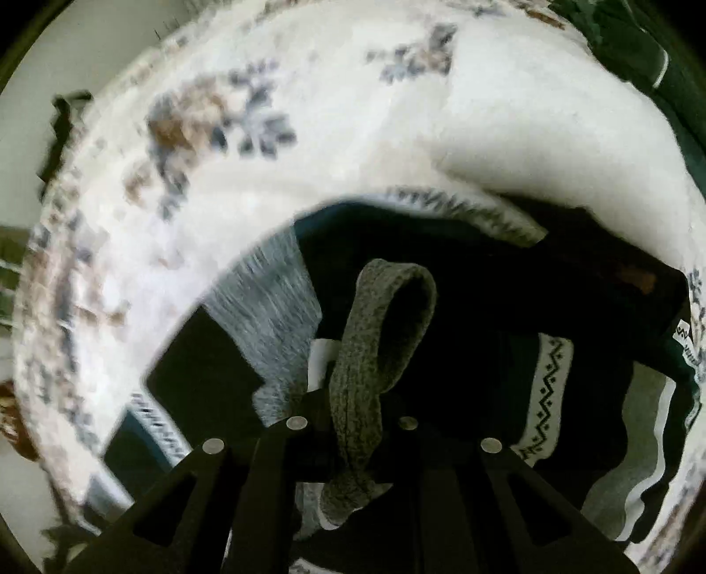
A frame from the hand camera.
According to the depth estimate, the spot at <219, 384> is 5.6 inches from the camera.
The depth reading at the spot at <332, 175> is 6.5 inches.
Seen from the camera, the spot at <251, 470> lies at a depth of 2.2 inches.
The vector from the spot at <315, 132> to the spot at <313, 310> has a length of 5.3 inches.
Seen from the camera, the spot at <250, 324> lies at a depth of 5.6 inches.
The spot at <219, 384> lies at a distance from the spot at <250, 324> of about 1.7 inches.
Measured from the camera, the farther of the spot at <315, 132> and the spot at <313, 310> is the spot at <315, 132>.
